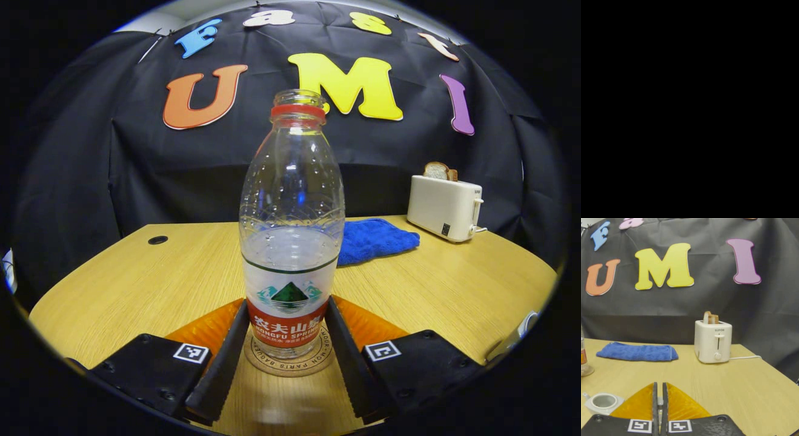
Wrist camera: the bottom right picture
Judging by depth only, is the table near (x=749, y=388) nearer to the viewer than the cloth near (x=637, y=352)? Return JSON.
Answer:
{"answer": true}
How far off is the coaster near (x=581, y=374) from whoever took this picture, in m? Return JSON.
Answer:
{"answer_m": 0.284}
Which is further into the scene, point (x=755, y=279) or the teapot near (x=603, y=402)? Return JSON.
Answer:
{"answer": "point (x=755, y=279)"}
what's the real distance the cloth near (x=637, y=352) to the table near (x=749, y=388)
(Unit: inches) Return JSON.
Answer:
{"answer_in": 17.4}
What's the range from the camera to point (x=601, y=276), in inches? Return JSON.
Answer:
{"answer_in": 28.7}
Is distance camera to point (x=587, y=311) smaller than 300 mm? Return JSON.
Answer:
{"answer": false}
